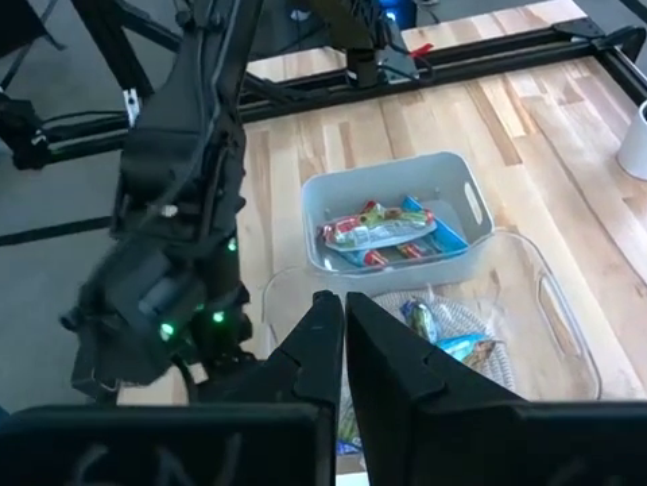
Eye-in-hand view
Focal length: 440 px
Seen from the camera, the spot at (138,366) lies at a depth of 276mm.
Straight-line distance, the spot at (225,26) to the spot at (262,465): 309mm.
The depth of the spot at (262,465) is 35mm.
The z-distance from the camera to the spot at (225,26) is 291mm.
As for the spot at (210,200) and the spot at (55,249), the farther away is the spot at (55,249).
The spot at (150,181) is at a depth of 280mm.
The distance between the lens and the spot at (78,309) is 255mm.
